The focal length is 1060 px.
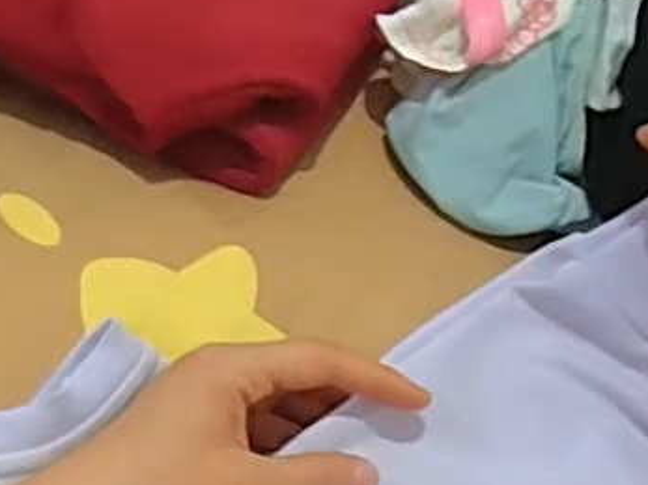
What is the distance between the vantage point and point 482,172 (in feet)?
1.751

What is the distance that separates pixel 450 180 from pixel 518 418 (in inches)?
5.06

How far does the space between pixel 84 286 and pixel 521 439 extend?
0.197 metres

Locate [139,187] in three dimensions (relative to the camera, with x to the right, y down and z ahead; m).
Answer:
(-0.090, -0.027, 0.511)

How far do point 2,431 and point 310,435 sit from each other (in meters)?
0.122

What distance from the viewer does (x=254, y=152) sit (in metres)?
0.514

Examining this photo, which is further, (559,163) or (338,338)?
(559,163)

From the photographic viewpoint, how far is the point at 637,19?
1.762 ft

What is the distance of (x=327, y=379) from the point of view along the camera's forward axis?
0.419m

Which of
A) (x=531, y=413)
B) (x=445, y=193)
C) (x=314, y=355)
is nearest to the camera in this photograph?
(x=314, y=355)

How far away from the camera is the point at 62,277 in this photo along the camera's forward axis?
47.0 cm

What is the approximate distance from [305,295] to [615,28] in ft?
0.676

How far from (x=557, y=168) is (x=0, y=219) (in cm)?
27.1

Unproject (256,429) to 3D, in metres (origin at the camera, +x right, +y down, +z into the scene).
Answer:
(-0.028, 0.075, 0.434)

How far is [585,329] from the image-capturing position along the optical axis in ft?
1.596

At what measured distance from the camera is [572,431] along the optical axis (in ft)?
1.505

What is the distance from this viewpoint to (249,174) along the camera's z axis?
0.519m

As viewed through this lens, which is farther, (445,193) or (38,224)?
(445,193)

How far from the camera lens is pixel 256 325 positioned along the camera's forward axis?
0.479 m

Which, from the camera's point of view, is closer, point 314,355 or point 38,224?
point 314,355

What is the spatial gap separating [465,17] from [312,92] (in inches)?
3.42

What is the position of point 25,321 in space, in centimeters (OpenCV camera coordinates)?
(-13.1, 3.5, 45.6)

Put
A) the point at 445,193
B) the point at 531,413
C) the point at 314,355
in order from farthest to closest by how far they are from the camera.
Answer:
1. the point at 445,193
2. the point at 531,413
3. the point at 314,355
